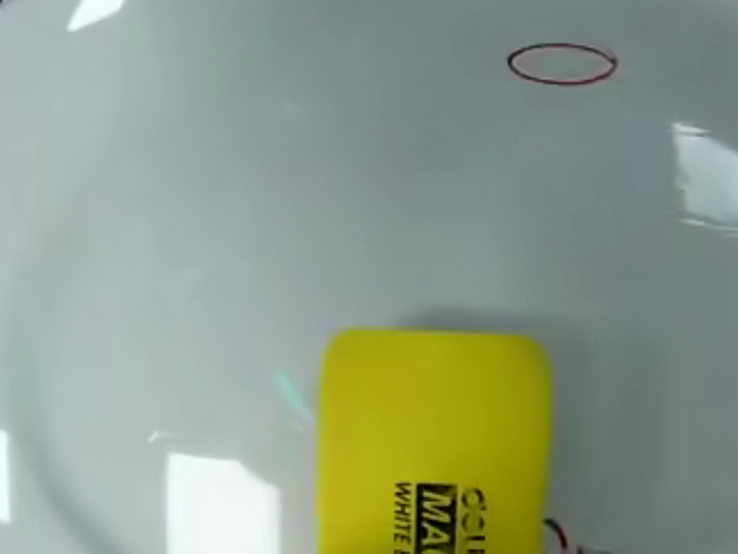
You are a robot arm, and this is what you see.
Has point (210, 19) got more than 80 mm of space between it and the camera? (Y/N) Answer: Y
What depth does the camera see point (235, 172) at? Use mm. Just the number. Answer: 150
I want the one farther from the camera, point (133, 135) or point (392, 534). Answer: point (133, 135)
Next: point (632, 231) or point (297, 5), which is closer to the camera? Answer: point (632, 231)
